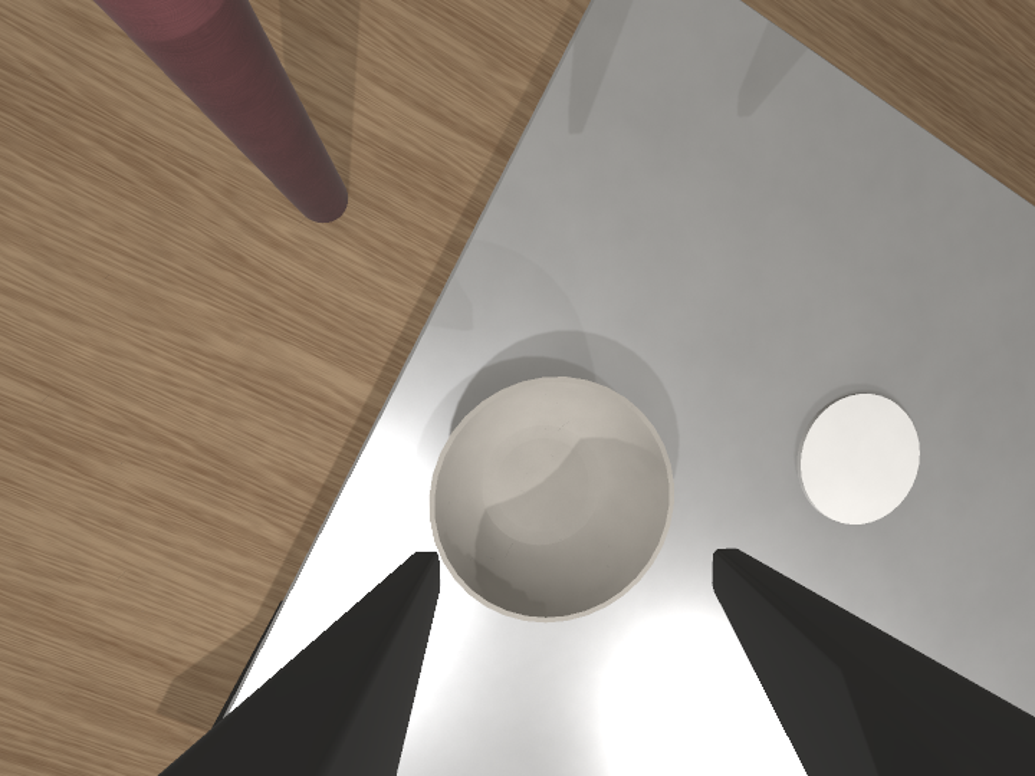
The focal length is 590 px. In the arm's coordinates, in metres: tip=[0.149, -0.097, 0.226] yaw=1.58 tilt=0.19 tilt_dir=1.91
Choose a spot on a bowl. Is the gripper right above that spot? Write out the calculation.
Bowl: pixel (551, 499)
Going straight down, the gripper lands at: (483, 428)
Error right in the image ≈ 0.044 m
Error up in the image ≈ -0.049 m
Image right, in the arm's axes = (cos(yaw), sin(yaw)) = (cos(1.58), sin(1.58)) = (-0.009, 1.000)
Image up, in the arm's axes = (-sin(yaw), cos(yaw)) = (-1.000, -0.009)
Move = error right × image right + error up × image up = 0.044 × (-0.009, 1.000) + (-0.049) × (-1.000, -0.009) = (0.049, 0.044) m
New position = tip + move = (0.149, -0.097) + (0.049, 0.044) = (0.198, -0.053) m
Distance to move = √(0.049² + 0.044²) = 0.066 m
Lined up (within 0.02 m)? 0.066 ≥ 0.02, so no
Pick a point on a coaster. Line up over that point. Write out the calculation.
Coaster: pixel (858, 459)
Going straight down, the gripper lands at: (483, 428)
Error right in the image ≈ 0.258 m
Error up in the image ≈ -0.033 m
Image right, in the arm's axes = (cos(yaw), sin(yaw)) = (cos(1.58), sin(1.58)) = (-0.009, 1.000)
Image up, in the arm's axes = (-sin(yaw), cos(yaw)) = (-1.000, -0.009)
Move = error right × image right + error up × image up = 0.258 × (-0.009, 1.000) + (-0.033) × (-1.000, -0.009) = (0.031, 0.258) m
New position = tip + move = (0.149, -0.097) + (0.031, 0.258) = (0.180, 0.161) m
Distance to move = √(0.031² + 0.258²) = 0.260 m
Lined up before moving (within 0.02 m)? 0.260 ≥ 0.02, so no
